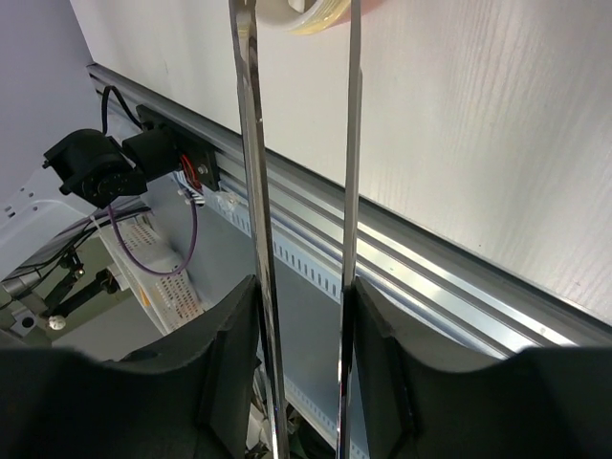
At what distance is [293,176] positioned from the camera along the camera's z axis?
0.362 m

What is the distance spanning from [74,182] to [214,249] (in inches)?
10.15

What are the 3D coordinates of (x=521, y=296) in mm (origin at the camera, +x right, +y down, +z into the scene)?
(137, 41, 240)

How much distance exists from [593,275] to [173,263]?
0.784 metres

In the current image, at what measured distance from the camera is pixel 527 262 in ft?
0.738

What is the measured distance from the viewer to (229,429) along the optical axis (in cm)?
9.1

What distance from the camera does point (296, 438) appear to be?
105.8 cm

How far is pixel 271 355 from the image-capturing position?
0.144 meters

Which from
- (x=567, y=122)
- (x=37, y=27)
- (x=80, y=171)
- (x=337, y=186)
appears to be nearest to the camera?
(x=567, y=122)

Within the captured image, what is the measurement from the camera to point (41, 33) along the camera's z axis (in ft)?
2.000

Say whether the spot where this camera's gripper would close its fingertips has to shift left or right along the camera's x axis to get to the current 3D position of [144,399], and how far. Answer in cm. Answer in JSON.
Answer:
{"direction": "left", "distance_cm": 2.0}

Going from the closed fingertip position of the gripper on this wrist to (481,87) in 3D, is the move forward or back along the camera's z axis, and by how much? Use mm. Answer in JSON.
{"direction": "forward", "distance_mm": 46}

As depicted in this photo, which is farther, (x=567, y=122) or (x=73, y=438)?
(x=567, y=122)

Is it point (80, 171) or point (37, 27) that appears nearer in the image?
point (80, 171)

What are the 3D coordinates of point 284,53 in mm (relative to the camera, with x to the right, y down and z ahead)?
(-20, -140, 288)

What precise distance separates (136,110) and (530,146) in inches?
21.96

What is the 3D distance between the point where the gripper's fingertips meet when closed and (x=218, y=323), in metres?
0.059

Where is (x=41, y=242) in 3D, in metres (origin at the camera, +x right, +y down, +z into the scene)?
(-0.326, 0.011, 0.451)

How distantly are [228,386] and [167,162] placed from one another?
18.41 inches

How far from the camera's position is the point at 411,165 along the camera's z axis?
253 millimetres

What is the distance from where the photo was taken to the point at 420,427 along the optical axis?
6.2cm

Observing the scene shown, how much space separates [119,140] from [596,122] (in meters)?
0.761

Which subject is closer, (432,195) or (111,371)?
(111,371)

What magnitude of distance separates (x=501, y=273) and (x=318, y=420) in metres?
0.568

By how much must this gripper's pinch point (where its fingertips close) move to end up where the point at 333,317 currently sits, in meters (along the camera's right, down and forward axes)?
(0.030, 0.081, 0.297)

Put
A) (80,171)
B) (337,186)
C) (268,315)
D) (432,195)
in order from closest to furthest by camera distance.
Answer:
(268,315)
(432,195)
(337,186)
(80,171)

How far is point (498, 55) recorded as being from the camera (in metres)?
0.182
